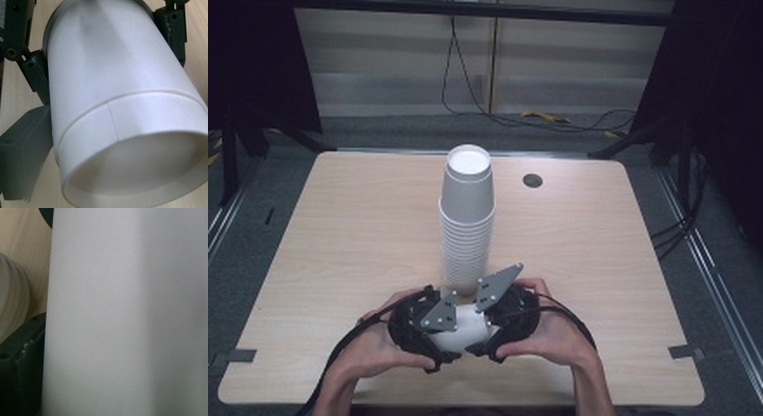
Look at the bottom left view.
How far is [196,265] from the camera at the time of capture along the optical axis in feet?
0.166

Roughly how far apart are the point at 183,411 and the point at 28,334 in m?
0.053

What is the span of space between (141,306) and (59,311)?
0.023m

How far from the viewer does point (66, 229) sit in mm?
64

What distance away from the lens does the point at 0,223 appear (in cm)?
21.0

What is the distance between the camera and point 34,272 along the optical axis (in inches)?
7.22

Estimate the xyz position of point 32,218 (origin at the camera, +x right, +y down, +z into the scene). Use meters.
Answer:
(-0.061, -0.080, 0.202)

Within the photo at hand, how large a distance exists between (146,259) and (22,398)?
4.9 cm

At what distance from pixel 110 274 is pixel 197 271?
0.066ft

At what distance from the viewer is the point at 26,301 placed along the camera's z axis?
0.170 metres

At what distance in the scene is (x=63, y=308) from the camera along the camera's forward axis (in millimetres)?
62

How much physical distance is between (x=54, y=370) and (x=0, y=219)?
0.631ft

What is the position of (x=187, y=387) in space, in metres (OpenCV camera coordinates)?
(0.020, 0.018, 0.053)

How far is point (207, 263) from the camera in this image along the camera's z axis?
5.0cm

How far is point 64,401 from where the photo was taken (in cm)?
6.2

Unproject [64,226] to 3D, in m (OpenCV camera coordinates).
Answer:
(-0.011, -0.024, 0.065)

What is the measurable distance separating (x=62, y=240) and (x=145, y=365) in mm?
41

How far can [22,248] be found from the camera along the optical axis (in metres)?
0.194
